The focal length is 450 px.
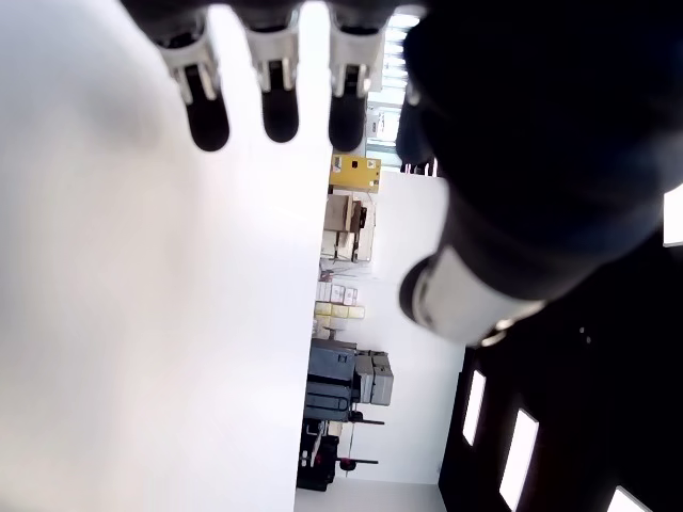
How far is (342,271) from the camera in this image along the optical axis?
566.9 cm

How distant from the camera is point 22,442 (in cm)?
7.4

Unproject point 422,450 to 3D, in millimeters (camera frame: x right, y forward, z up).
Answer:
(1135, 5616, -2636)

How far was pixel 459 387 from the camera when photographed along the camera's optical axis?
5.57 metres

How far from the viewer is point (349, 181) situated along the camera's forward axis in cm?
552.7

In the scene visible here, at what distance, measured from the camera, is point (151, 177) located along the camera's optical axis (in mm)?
135

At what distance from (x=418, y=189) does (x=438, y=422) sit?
122.25 inches

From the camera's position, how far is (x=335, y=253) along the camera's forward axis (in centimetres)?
562.9

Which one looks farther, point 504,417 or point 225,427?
point 504,417

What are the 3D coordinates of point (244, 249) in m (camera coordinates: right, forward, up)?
(-0.055, 0.260, 0.005)

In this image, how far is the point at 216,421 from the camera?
0.23 metres

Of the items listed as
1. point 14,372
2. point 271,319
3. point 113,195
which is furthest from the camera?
point 271,319

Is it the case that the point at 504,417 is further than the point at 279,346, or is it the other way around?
the point at 504,417

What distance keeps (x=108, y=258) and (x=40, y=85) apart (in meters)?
0.06

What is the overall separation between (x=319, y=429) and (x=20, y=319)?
562.8cm

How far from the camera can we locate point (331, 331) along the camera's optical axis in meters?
5.68

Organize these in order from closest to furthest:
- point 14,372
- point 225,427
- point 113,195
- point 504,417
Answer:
point 14,372, point 113,195, point 225,427, point 504,417

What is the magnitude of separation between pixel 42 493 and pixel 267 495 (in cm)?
39.3

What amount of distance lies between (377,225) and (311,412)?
8.006ft

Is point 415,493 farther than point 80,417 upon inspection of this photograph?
Yes

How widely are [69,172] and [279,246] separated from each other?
0.27 meters

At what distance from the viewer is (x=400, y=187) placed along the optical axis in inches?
221.00

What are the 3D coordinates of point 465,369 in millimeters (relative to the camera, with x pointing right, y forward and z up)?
(1675, 5622, -1474)
